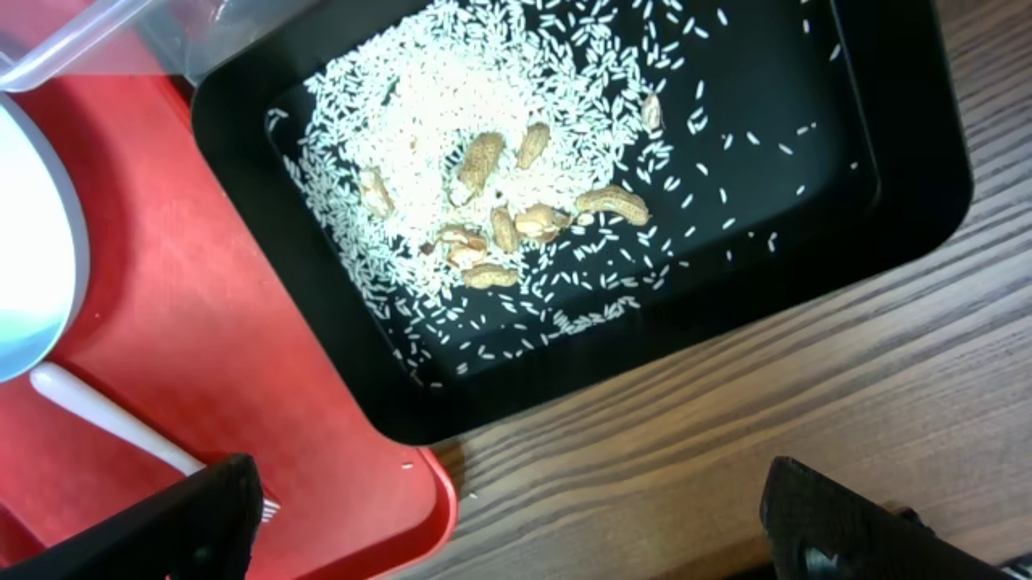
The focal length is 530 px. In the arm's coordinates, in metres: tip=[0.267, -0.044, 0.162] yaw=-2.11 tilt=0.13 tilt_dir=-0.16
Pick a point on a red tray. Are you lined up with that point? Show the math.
Red tray: at (191, 343)
Going straight down, the gripper lands at: (530, 257)
Error right in the picture ~ -0.186 m
Error up in the picture ~ -0.053 m
Picture right, in the arm's axes = (cos(yaw), sin(yaw)) = (cos(-2.11), sin(-2.11)) = (-0.513, -0.858)
Picture up, in the arm's axes = (-sin(yaw), cos(yaw)) = (0.858, -0.513)
Move = error right * picture right + error up * picture up = -0.186 * (-0.513, -0.858) + (-0.053) * (0.858, -0.513) = (0.050, 0.187) m
New position = tip + move = (0.267, -0.044) + (0.050, 0.187) = (0.317, 0.143) m
Length of the move = sqrt(0.050**2 + 0.187**2) = 0.194 m
Lined up (within 0.02 m)? 0.194 >= 0.02, so no
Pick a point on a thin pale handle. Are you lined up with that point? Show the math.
Thin pale handle: at (58, 385)
Going straight down, the gripper lands at: (530, 257)
Error right in the picture ~ -0.266 m
Error up in the picture ~ -0.079 m
Picture right, in the arm's axes = (cos(yaw), sin(yaw)) = (cos(-2.11), sin(-2.11)) = (-0.513, -0.858)
Picture up, in the arm's axes = (-sin(yaw), cos(yaw)) = (0.858, -0.513)
Move = error right * picture right + error up * picture up = -0.266 * (-0.513, -0.858) + (-0.079) * (0.858, -0.513) = (0.069, 0.269) m
New position = tip + move = (0.267, -0.044) + (0.069, 0.269) = (0.336, 0.225) m
Length of the move = sqrt(0.069**2 + 0.269**2) = 0.278 m
Lined up (within 0.02 m)? 0.278 >= 0.02, so no
